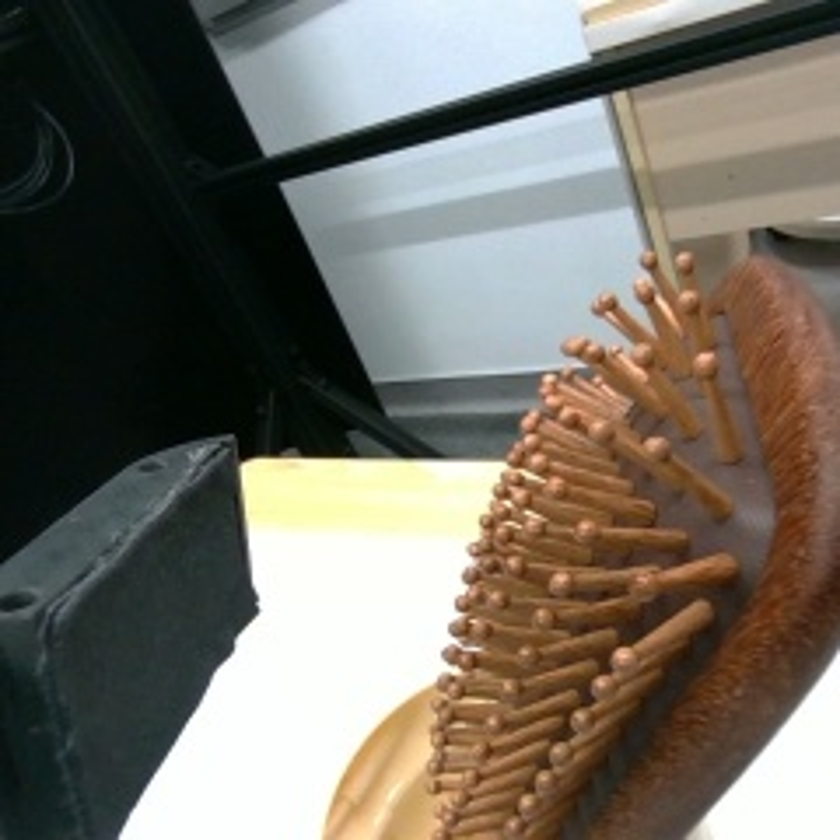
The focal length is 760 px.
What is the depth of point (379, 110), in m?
1.379
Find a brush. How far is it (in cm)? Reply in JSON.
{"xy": [673, 547], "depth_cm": 10.1}
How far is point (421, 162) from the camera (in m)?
1.432
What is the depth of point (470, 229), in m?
1.476
